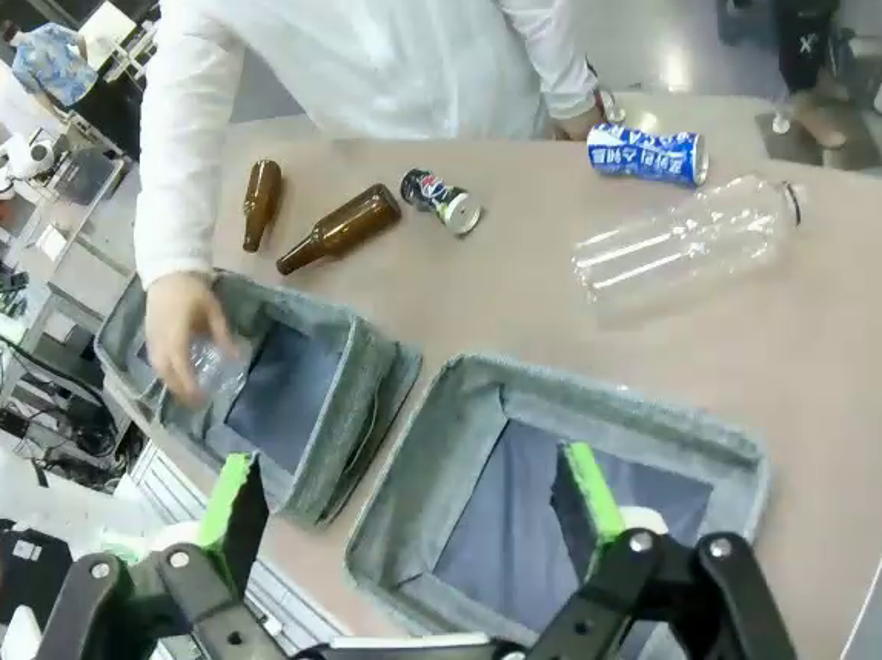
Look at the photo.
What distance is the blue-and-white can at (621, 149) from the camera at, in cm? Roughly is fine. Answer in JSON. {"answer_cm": 54}
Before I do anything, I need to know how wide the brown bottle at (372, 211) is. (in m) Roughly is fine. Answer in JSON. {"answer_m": 0.06}
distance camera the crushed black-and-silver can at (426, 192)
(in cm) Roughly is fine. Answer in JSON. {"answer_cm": 67}
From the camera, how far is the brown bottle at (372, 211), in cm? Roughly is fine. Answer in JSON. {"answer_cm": 72}
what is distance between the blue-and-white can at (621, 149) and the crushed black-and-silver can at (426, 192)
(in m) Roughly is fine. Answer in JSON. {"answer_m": 0.24}
